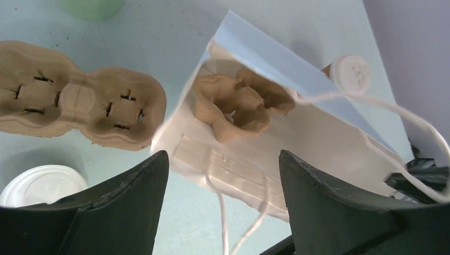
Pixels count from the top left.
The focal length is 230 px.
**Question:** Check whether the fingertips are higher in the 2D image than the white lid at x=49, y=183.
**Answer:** Yes.

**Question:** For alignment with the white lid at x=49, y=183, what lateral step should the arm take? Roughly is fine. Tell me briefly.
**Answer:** Relative to the jaws, the side-to-side position of the white lid at x=49, y=183 is 0.24m left.

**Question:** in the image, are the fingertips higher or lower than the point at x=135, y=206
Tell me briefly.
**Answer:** In the image, the fingertips appear higher than the point at x=135, y=206.

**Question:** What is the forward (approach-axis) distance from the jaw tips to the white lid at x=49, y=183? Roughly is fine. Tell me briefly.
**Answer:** To be level with the white lid at x=49, y=183, the gripper must still advance 0.06m.

